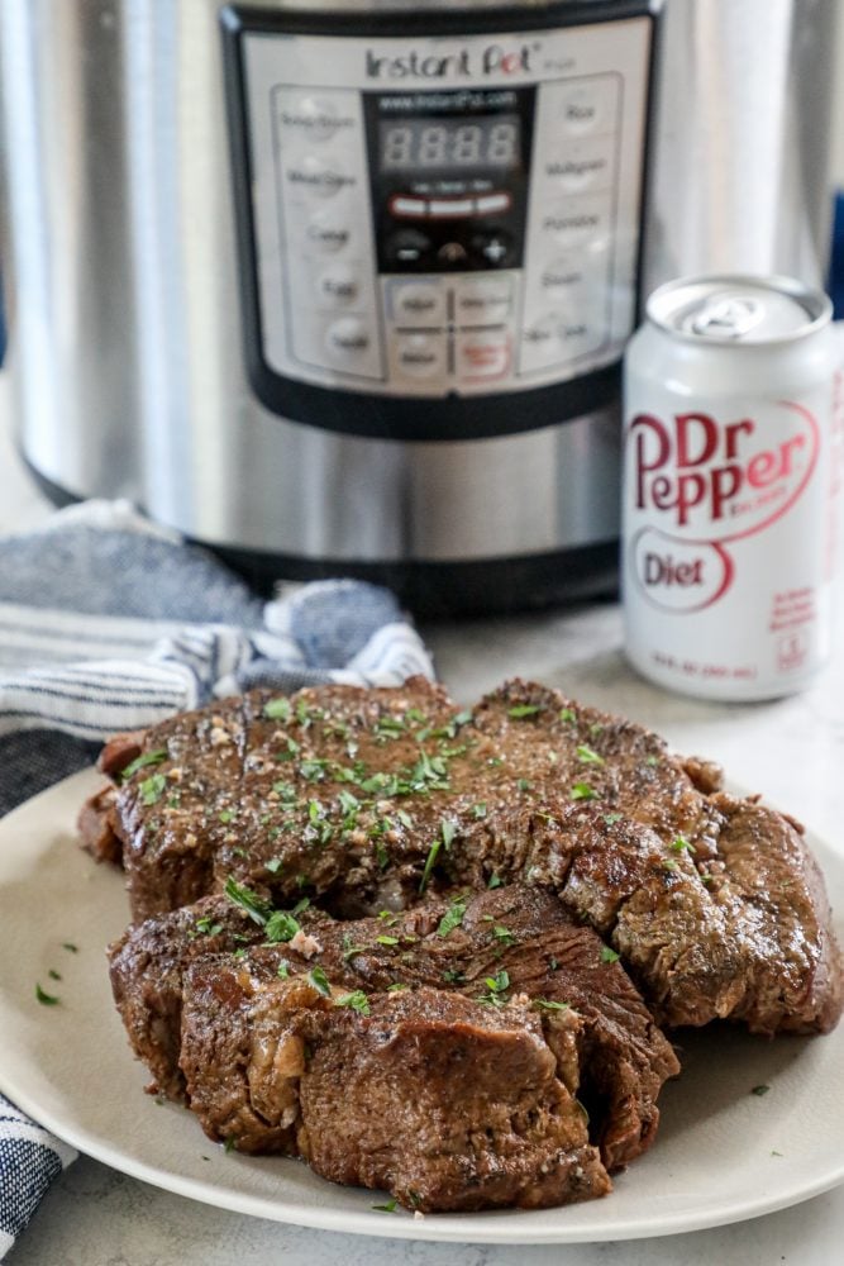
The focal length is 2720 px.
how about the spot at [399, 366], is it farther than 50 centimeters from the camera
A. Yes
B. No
A
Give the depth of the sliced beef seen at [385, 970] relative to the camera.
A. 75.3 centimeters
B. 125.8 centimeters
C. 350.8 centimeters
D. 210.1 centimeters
A
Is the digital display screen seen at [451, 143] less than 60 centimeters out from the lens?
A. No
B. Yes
A
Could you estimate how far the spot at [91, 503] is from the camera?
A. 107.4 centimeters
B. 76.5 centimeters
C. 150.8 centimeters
A
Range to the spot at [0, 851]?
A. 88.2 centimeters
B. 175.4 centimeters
A
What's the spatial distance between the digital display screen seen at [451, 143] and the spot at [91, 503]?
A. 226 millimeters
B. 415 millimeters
A
